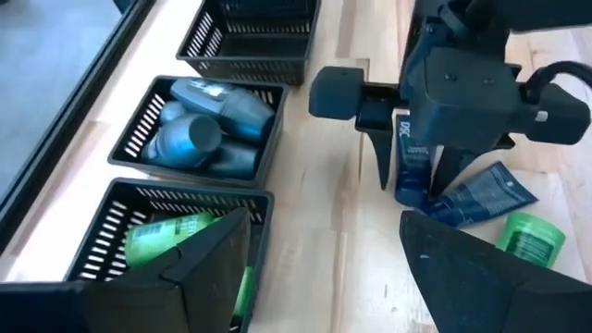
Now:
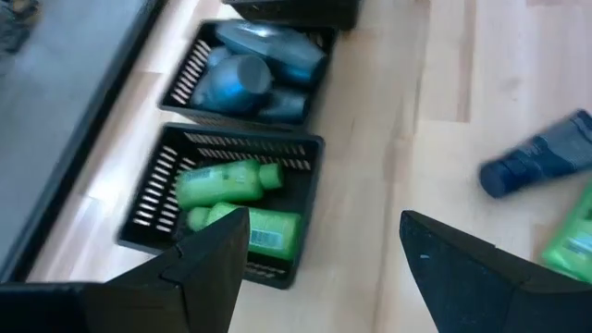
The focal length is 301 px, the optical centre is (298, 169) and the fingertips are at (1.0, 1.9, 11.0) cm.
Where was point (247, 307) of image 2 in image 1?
out of view
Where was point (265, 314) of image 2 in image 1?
out of view
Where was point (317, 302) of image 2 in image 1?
out of view
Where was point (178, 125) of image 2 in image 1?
[129, 180]
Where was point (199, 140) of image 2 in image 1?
[151, 194]
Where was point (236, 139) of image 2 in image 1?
[188, 193]
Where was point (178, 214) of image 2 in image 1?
[127, 270]
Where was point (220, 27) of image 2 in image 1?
[174, 84]
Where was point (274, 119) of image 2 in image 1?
[225, 174]
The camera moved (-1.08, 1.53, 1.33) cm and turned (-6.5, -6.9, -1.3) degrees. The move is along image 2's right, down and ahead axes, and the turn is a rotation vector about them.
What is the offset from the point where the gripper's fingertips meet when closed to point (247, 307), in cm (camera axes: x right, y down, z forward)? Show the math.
In image 1: out of view, so can't triangulate
Estimated depth ≈ 24.5 cm
Right of the camera ≈ -4.2 cm
Down from the camera ≈ 11.4 cm
From the fingertips = (right, down, depth) - fingertips = (-4.2, 11.4, 24.5) - (1.0, 1.9, 11.0) = (-5.2, 9.5, 13.5) cm
Between the fingers? no
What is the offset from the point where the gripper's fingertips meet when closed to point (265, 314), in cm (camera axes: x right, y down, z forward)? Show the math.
In image 1: out of view, so can't triangulate
Estimated depth ≈ 24.0 cm
Right of the camera = (x - centre x) × depth / focal length = (265 - 298) × 24.0 / 301 = -2.6 cm
Down from the camera = (y - centre y) × depth / focal length = (314 - 169) × 24.0 / 301 = 11.6 cm
From the fingertips = (right, down, depth) - fingertips = (-2.6, 11.6, 24.0) - (1.0, 1.9, 11.0) = (-3.6, 9.7, 13.0) cm
Between the fingers? no
